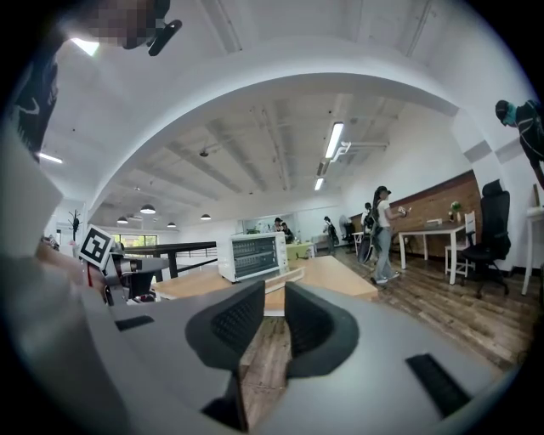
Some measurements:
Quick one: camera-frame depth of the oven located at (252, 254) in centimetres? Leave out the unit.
76.9
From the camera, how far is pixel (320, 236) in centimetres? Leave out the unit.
526.3
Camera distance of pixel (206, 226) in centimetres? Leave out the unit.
578.7
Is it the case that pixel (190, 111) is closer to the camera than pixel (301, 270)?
No.
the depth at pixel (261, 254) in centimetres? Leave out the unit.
80.7
